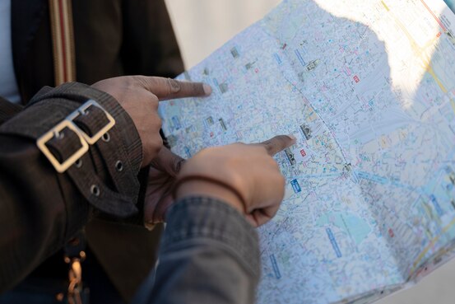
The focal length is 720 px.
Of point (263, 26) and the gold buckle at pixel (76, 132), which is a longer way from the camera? point (263, 26)
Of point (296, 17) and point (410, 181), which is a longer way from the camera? point (296, 17)
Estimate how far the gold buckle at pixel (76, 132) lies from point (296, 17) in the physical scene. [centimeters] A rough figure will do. 33
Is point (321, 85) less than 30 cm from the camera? No
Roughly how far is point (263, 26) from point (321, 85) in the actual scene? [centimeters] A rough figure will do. 14
